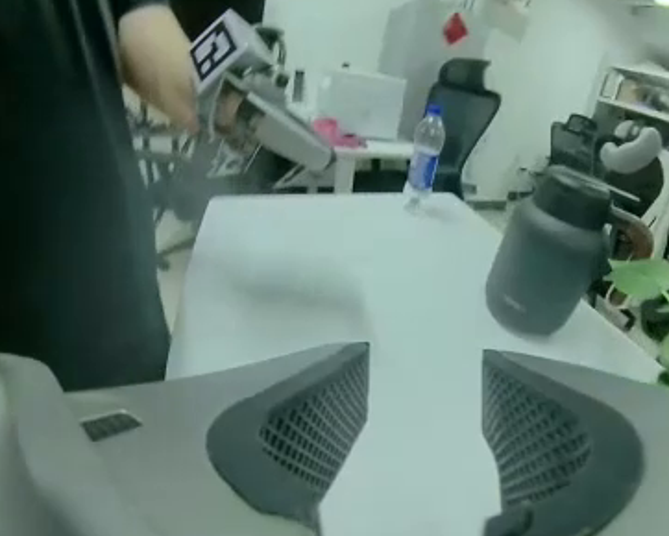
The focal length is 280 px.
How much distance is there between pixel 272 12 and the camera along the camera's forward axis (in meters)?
1.35

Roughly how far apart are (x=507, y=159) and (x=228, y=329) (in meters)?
2.71

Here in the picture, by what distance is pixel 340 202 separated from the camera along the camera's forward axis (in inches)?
24.60

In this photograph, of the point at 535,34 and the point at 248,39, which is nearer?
the point at 248,39

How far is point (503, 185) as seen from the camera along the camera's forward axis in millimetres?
2337

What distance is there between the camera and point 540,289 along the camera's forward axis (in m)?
0.27

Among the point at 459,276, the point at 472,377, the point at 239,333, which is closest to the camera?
the point at 472,377

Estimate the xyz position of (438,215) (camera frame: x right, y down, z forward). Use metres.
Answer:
(0.237, -0.119, 0.603)

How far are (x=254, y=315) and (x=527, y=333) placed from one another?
0.36 meters

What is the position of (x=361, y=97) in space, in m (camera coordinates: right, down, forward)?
(0.068, -0.635, 0.932)

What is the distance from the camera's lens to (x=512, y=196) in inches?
95.92

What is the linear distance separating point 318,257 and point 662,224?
4.519ft

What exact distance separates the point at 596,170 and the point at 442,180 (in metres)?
0.91

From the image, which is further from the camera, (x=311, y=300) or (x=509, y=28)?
(x=509, y=28)

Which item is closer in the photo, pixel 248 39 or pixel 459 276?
pixel 248 39

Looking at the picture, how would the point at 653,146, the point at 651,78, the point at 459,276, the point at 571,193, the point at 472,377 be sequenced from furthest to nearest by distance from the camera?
the point at 651,78
the point at 653,146
the point at 459,276
the point at 472,377
the point at 571,193

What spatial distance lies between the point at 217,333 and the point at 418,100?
1581mm

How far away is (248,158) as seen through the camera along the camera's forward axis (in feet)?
1.02

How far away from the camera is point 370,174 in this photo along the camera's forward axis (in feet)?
4.82

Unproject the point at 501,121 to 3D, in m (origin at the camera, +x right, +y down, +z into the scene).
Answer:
(1.376, -1.250, 1.854)

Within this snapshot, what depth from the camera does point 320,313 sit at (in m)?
0.38

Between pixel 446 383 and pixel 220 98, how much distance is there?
37.6 cm

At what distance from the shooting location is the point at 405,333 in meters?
0.35
